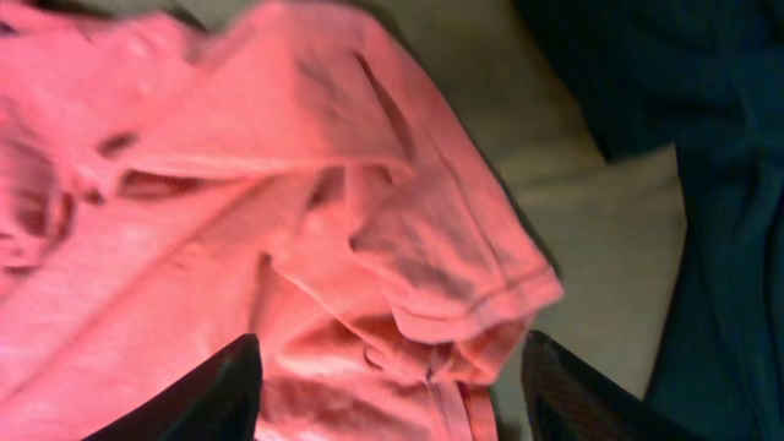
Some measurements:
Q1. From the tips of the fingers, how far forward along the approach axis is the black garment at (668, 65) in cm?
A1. 15.7cm along the approach axis.

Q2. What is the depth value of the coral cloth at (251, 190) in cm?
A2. The camera is 20.0cm from the coral cloth at (251, 190).

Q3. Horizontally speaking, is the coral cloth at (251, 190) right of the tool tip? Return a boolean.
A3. False

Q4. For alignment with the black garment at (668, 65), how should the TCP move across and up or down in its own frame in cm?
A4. 15.0cm to the right and 5.8cm up should do it.

